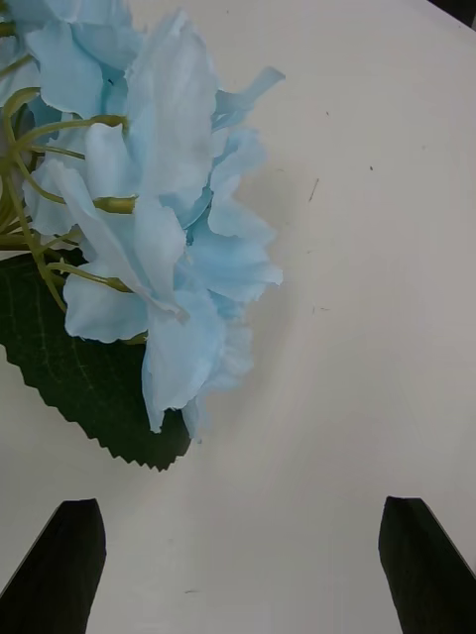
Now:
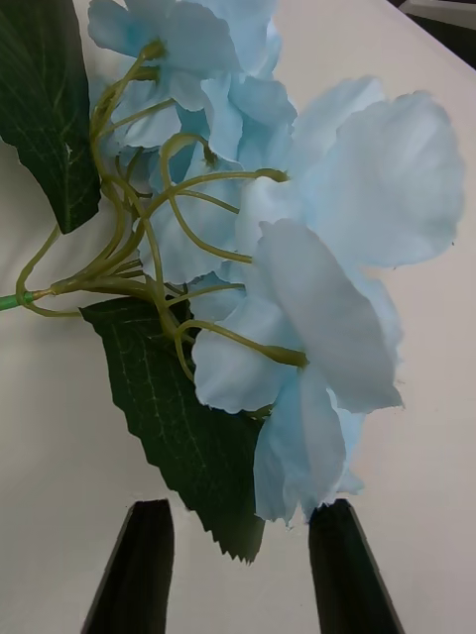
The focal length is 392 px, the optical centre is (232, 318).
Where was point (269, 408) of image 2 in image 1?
[143, 335]
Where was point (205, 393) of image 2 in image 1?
[73, 326]
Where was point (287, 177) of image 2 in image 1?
[125, 121]
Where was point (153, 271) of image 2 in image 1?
[38, 225]
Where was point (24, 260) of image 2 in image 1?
out of view
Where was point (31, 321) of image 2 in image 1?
out of view
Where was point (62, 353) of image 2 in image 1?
out of view
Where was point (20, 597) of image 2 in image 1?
out of view
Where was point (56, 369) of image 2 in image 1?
out of view
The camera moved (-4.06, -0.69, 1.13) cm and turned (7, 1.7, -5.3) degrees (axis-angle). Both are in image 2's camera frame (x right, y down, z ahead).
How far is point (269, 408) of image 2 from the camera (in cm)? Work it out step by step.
In image 1: (143, 335)
Lens distortion: small
Without the rotation = (143, 335) rotated by (-7, -1.7, 5.3) degrees = (126, 375)
Shift in x = 126 - 269 = -143 px
Pixels from centre = 126 - 232 = -106 px
Depth = (focal length × move right - pixels from centre × move ahead) / shift = (392 × (-4.06) - (-106) × 1.13) / (-143) = (-1591.52 - (-119.78)) / (-143) = -1471.74 / (-143) = 10.3 cm
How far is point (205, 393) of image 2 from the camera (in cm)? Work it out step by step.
In image 1: (73, 326)
Lens distortion: small
Without the rotation = (73, 326) rotated by (-7, -1.7, 5.3) degrees = (56, 359)
Shift in x = 56 - 205 = -149 px
Pixels from centre = 56 - 232 = -176 px
Depth = (focal length × move right - pixels from centre × move ahead) / shift = (392 × (-4.06) - (-176) × 1.13) / (-149) = (-1591.52 - (-198.88)) / (-149) = -1392.64 / (-149) = 9.3 cm
